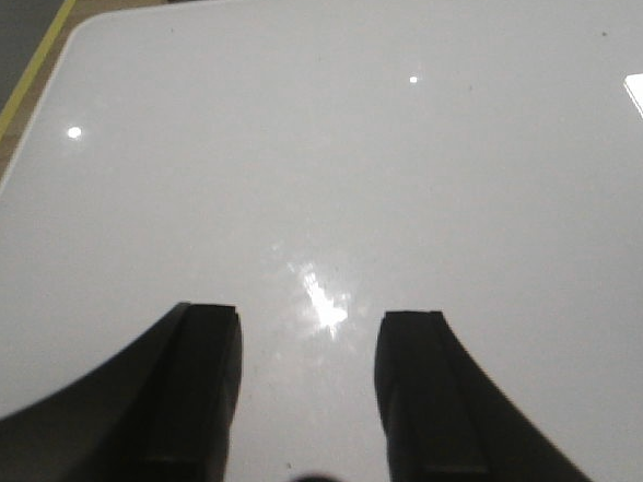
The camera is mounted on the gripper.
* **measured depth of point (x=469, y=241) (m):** 0.43
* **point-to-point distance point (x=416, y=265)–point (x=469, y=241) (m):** 0.05
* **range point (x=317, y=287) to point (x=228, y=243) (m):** 0.09
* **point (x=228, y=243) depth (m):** 0.46
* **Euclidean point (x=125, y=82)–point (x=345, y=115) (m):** 0.27
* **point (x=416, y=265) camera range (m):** 0.42
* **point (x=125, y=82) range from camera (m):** 0.62
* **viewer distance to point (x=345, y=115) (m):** 0.54
